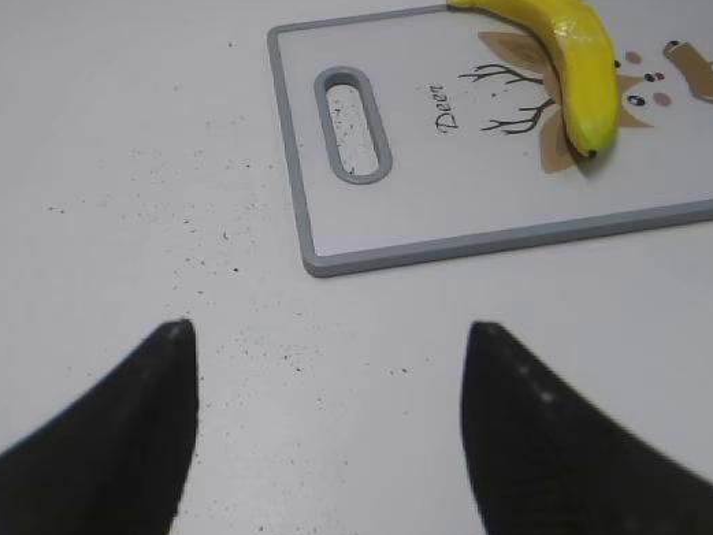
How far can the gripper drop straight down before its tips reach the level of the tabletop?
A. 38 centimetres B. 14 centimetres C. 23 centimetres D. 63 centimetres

C

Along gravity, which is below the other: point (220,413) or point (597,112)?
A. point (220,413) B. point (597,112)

A

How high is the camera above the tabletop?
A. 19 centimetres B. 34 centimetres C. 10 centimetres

B

